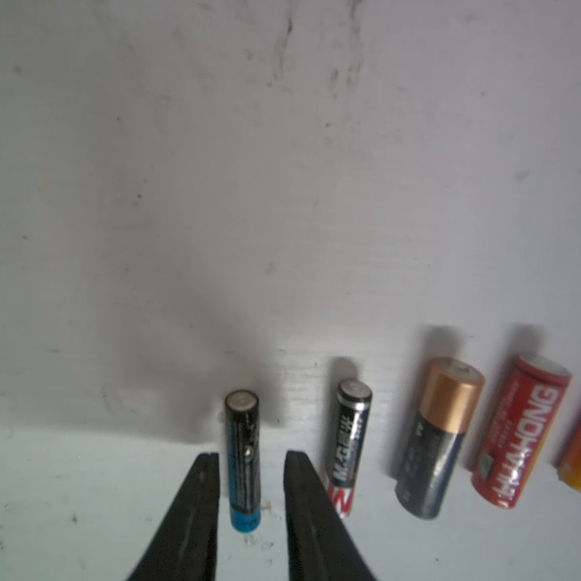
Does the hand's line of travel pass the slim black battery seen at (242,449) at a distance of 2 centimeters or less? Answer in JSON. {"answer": true}
